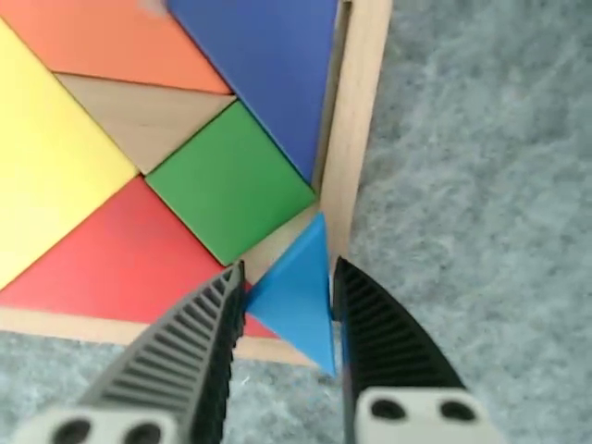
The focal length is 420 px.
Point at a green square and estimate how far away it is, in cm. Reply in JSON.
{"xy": [231, 186], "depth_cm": 12.0}
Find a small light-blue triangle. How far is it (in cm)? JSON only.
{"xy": [297, 286], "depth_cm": 11.4}
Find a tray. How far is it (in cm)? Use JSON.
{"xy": [357, 120], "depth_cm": 11.3}
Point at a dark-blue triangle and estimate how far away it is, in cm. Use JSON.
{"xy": [268, 64], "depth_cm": 10.7}
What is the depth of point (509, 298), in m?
0.142
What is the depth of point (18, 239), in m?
0.128
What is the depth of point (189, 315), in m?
0.099
